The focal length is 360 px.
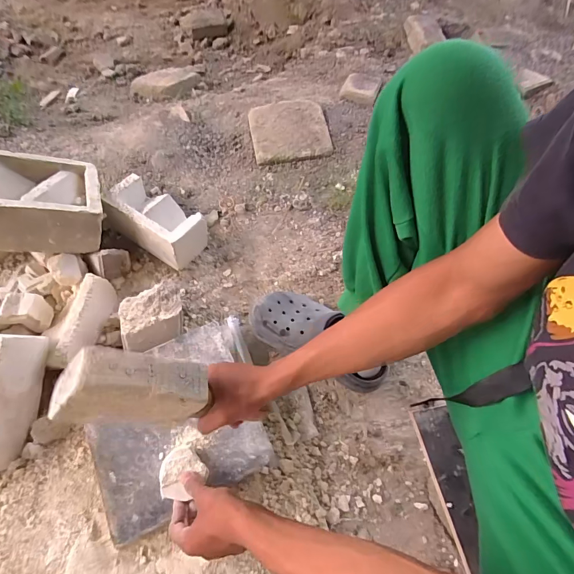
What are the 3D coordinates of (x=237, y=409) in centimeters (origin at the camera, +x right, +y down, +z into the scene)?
(-6.0, 14.7, 42.8)

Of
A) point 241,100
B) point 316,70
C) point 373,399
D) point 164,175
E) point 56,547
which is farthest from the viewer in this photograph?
point 316,70

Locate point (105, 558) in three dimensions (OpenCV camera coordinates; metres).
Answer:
(-0.238, 0.356, 0.464)

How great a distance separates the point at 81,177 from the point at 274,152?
0.445 meters

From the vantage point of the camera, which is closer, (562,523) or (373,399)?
(562,523)

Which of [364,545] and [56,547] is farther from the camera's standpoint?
[56,547]

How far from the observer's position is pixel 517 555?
12.20 inches

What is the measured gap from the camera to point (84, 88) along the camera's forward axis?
1.335 meters

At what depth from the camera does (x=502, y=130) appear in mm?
326

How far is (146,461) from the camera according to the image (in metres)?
0.518

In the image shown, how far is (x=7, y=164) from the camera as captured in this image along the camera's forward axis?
0.671 meters

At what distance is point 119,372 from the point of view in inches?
13.90

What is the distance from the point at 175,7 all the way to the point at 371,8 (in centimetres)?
97.7

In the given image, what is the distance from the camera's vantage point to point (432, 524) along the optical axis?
56.4 cm

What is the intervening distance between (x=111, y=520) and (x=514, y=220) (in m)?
0.586

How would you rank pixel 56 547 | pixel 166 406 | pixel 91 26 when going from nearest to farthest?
pixel 166 406
pixel 56 547
pixel 91 26

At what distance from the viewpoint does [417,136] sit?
13.59 inches

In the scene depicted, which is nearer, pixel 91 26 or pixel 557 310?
pixel 557 310

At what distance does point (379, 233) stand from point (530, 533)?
310 mm

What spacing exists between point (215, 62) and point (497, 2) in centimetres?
114.1

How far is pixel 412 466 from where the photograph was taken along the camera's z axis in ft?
1.992

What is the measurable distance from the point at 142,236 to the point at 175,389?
44.6 cm

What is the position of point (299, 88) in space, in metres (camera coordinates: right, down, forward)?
(0.039, -0.633, 1.128)
